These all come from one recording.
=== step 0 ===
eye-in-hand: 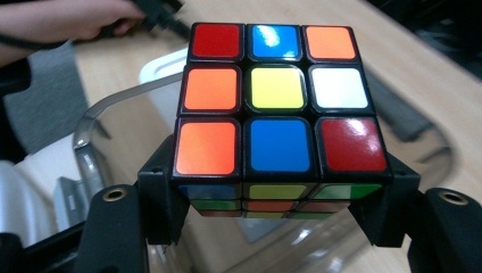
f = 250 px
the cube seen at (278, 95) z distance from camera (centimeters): 7.5
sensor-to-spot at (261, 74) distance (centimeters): 7.8
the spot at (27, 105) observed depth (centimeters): 112.0
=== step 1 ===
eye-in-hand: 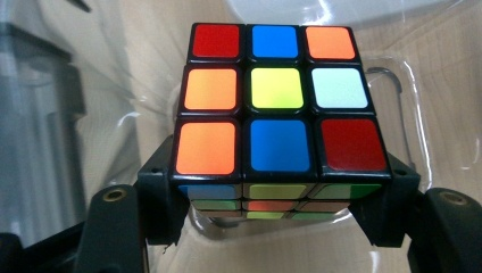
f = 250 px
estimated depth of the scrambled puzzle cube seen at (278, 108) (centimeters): 7.4
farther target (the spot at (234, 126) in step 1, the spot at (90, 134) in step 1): spot at (90, 134) in step 1
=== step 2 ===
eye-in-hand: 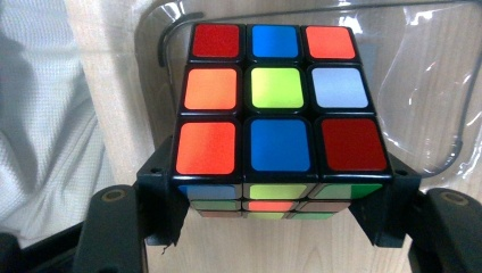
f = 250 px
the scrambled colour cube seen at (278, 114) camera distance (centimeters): 7.2
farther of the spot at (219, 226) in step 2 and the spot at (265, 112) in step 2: spot at (219, 226) in step 2
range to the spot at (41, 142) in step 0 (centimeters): 102.8
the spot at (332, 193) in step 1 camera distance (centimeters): 7.2
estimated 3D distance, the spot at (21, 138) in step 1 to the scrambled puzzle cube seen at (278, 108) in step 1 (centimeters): 21.5
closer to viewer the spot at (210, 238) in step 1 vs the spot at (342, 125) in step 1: spot at (342, 125) in step 1
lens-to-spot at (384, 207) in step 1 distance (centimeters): 6.8
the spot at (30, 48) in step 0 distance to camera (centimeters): 33.6
